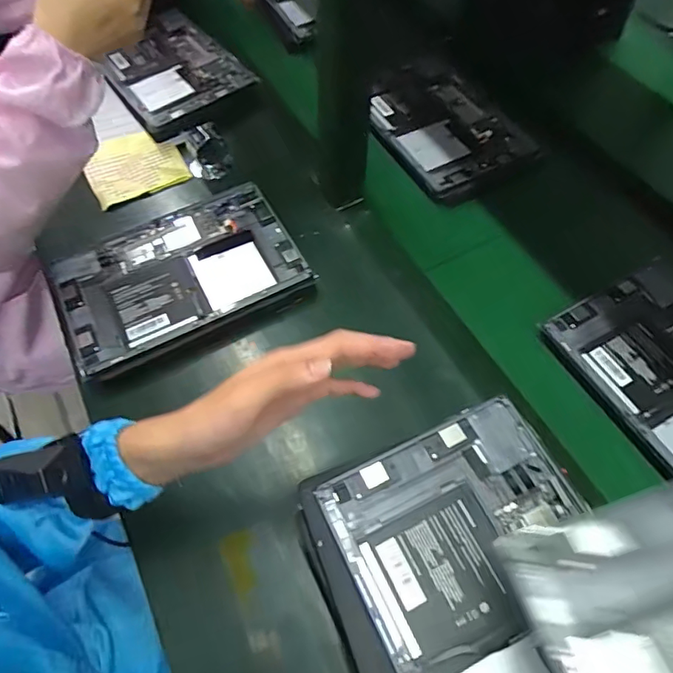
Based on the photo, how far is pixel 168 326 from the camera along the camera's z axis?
542mm

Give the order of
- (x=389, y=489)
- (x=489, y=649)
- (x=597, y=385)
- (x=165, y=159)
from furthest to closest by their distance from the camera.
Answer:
(x=165, y=159)
(x=597, y=385)
(x=389, y=489)
(x=489, y=649)

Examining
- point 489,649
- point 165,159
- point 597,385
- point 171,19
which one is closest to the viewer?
point 489,649

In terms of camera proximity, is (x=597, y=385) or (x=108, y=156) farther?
(x=108, y=156)

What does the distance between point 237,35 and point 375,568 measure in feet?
2.846

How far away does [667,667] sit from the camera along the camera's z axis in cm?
22.4

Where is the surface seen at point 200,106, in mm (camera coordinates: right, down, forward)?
(-201, -338, 747)

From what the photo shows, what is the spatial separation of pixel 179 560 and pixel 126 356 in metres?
0.209

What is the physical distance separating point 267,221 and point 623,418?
436 mm

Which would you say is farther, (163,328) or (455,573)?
(163,328)

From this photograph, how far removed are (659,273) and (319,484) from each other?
614 millimetres

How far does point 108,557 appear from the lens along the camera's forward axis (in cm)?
60.2

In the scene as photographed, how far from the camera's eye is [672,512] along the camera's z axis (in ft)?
0.843

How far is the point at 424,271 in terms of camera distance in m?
0.611

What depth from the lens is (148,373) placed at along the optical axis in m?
0.540

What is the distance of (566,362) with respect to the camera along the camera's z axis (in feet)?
1.700

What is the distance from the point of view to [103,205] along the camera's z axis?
685mm

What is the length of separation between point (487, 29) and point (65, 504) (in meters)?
1.158

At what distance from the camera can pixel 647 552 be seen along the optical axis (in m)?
0.251

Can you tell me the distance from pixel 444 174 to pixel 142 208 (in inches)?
16.13

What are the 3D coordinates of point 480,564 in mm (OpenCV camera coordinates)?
(97, 154, 344)

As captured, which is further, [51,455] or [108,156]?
[108,156]

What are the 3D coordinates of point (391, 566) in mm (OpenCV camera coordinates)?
(37, 156, 344)
